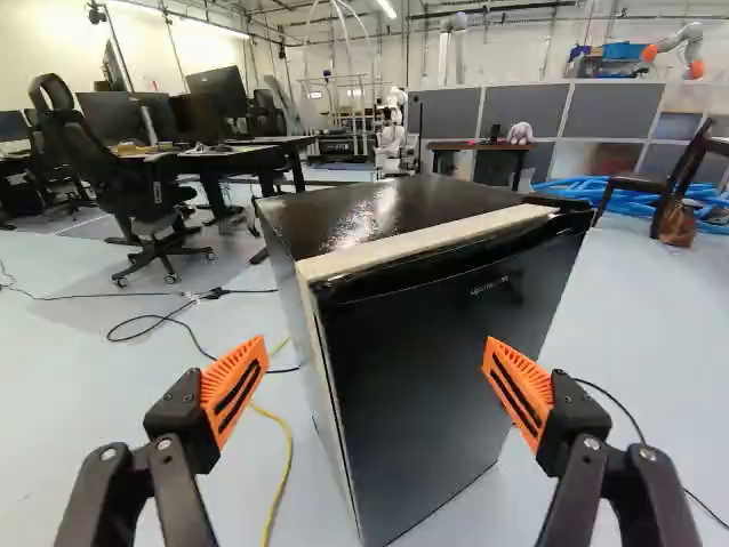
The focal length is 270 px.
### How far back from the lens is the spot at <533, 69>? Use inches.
~228.4 inches

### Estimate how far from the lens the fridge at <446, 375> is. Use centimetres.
~41.8 centimetres

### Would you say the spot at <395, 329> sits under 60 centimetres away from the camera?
yes

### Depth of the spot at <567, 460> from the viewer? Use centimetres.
~9.2 centimetres

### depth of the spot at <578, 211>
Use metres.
~0.418 metres

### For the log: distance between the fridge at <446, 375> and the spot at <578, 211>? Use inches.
~13.1 inches

